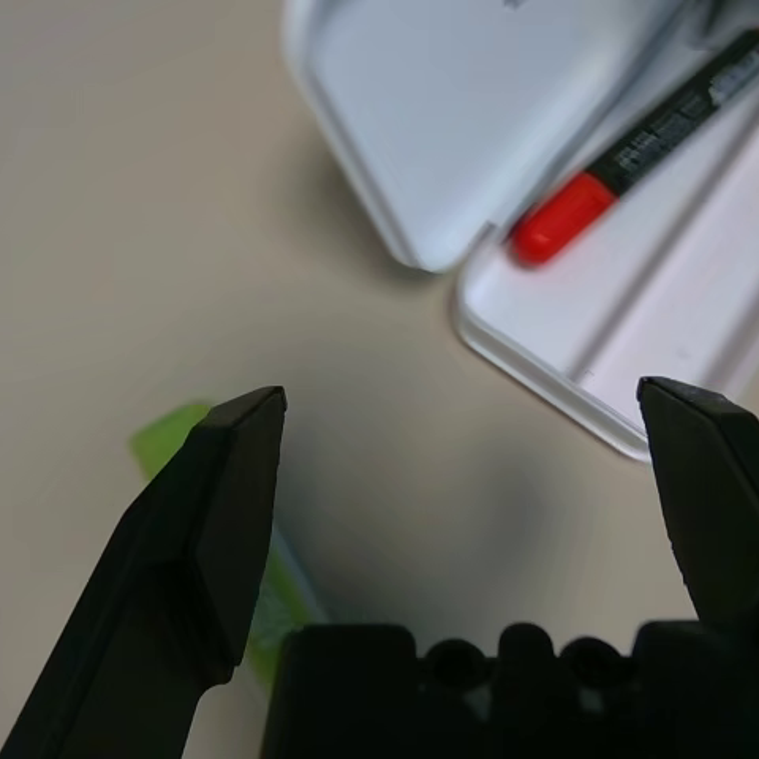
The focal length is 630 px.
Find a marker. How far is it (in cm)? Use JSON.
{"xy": [563, 217], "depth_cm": 19.6}
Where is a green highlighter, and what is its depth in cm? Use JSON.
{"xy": [285, 607], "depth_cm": 16.4}
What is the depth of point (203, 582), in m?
0.08
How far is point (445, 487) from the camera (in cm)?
18.4
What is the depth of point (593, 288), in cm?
20.4
